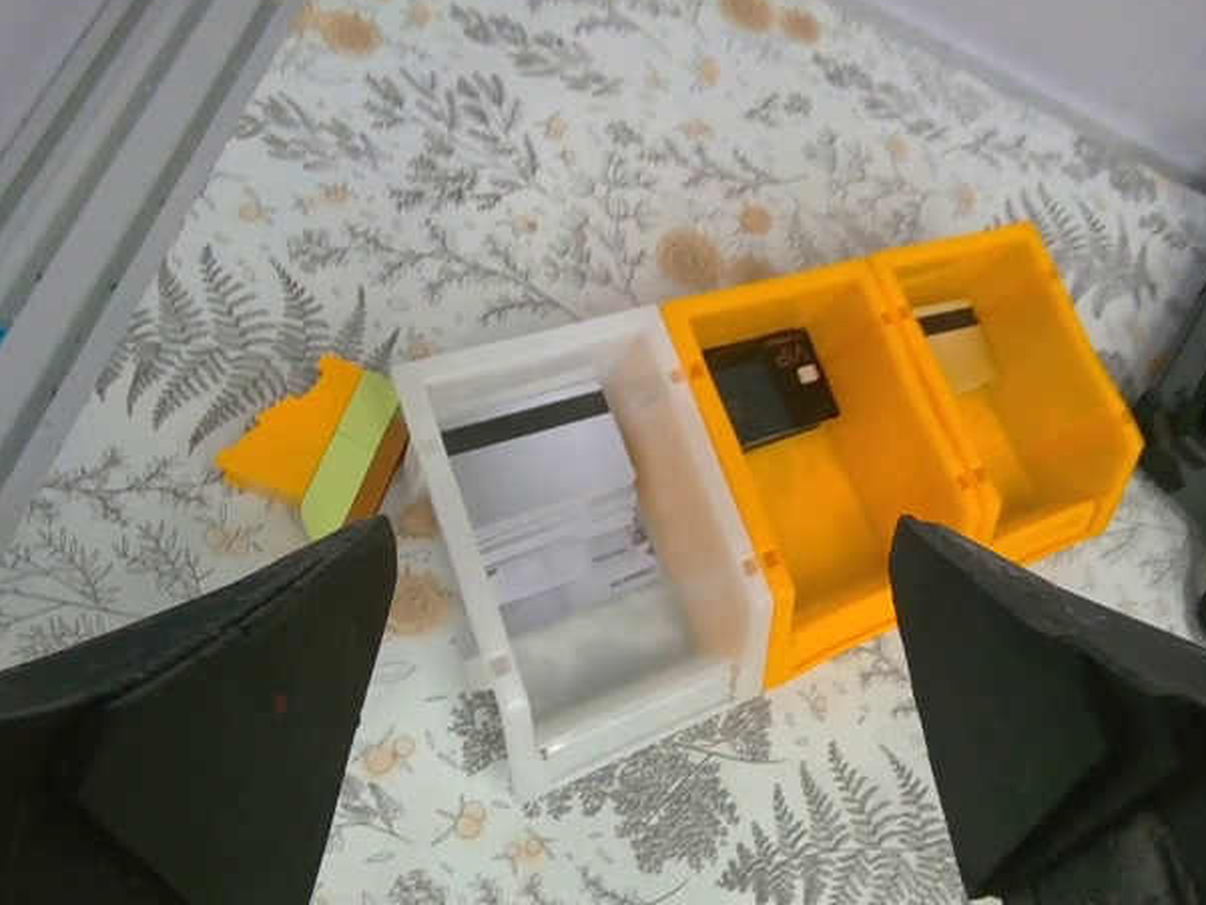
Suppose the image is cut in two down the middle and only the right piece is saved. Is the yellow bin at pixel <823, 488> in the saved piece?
yes
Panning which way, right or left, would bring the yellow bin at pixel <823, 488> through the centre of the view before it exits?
right
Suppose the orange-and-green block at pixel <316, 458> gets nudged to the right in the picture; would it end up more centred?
yes
